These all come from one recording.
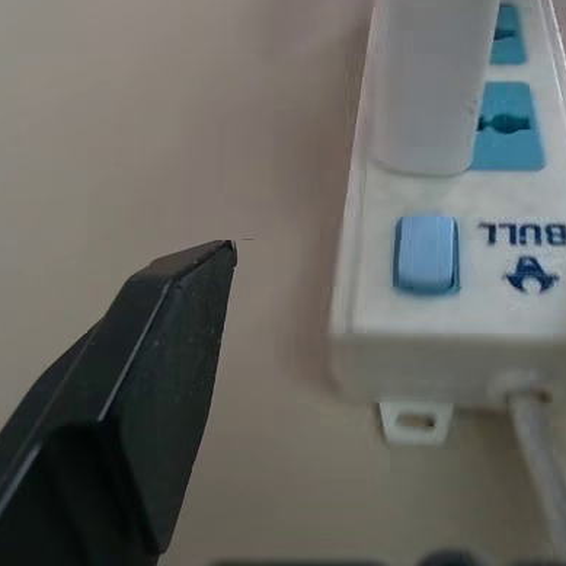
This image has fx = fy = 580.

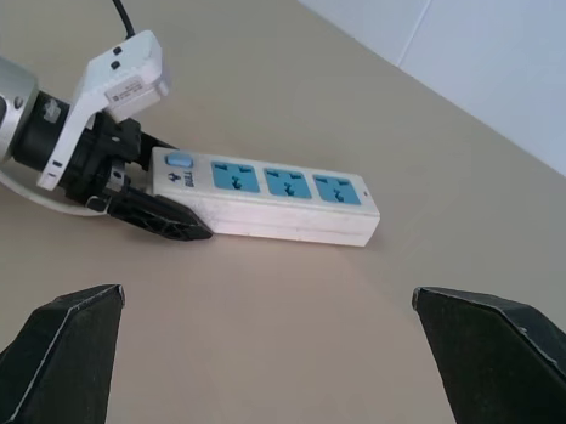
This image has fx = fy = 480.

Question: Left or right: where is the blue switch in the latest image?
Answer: left

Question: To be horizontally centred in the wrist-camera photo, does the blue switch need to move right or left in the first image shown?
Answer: left

